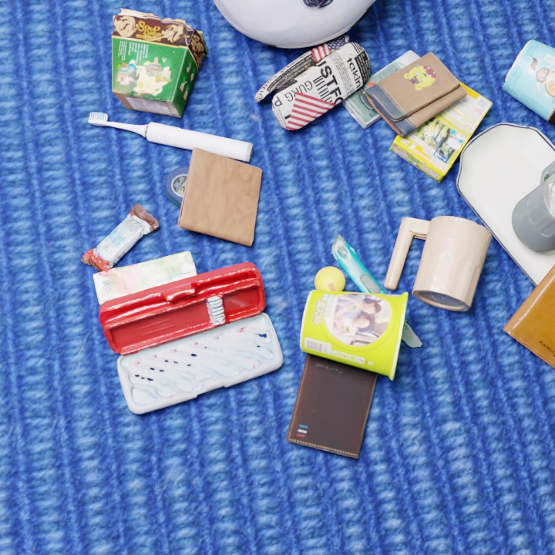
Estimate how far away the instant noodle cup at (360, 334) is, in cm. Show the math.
Endpoints: (300, 334), (402, 334)
Physical span ~ 12.7 cm
Span in the image = 402 - 300 = 102 px
Focal length ~ 710 px
Distance = focal length * physical span / span in the image = 710 * 12.7 / 102 = 88.4 cm
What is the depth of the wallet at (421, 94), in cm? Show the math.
Endpoints: (381, 116), (449, 70)
Physical span ~ 11.4 cm
Span in the image = sqrt((449 - 381)**2 + (116 - 70)**2) = 82 px
Distance = focal length * physical span / span in the image = 710 * 11.4 / 82 = 98.7 cm
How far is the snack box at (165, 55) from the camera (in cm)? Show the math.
Endpoints: (152, 13), (152, 113)
Physical span ~ 13.2 cm
Span in the image = 113 - 13 = 100 px
Distance = focal length * physical span / span in the image = 710 * 13.2 / 100 = 93.7 cm
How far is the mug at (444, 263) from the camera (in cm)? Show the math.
Endpoints: (455, 216), (429, 304)
Physical span ~ 12.2 cm
Span in the image = sqrt((455 - 429)**2 + (304 - 216)**2) = 92 px
Distance = focal length * physical span / span in the image = 710 * 12.2 / 92 = 94.2 cm
